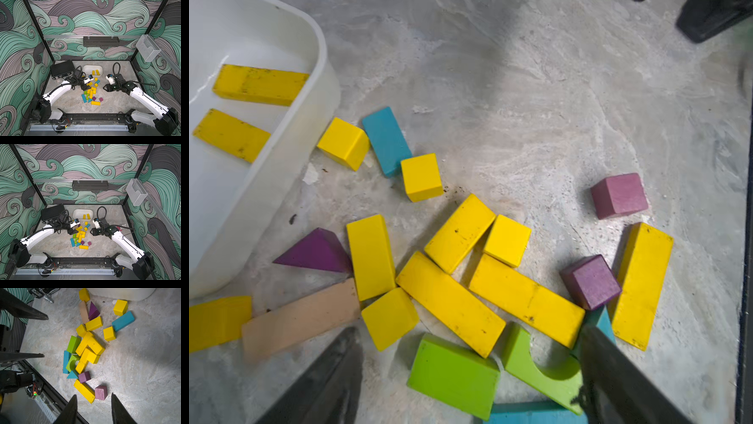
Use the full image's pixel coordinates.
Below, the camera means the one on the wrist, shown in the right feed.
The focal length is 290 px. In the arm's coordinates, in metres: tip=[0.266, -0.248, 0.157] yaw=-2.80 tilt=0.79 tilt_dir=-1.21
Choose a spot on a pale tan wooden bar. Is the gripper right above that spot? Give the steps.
Pale tan wooden bar: pixel (301, 319)
Going straight down, the gripper lands at: (474, 301)
Offset right in the image ≈ -0.133 m
Offset up in the image ≈ -0.012 m
Image right, in the arm's axes = (cos(yaw), sin(yaw)) = (cos(-2.80), sin(-2.80)) = (-0.942, -0.335)
Image up, in the arm's axes = (-sin(yaw), cos(yaw)) = (0.335, -0.942)
Move = offset right * image right + offset up * image up = -0.133 * (-0.942, -0.335) + (-0.012) * (0.335, -0.942) = (0.121, 0.056) m
New position = tip + move = (0.266, -0.248) + (0.121, 0.056) = (0.387, -0.192) m
Distance to move = sqrt(0.121^2 + 0.056^2) = 0.133 m
Lined up (within 0.02 m)? 0.133 >= 0.02, so no
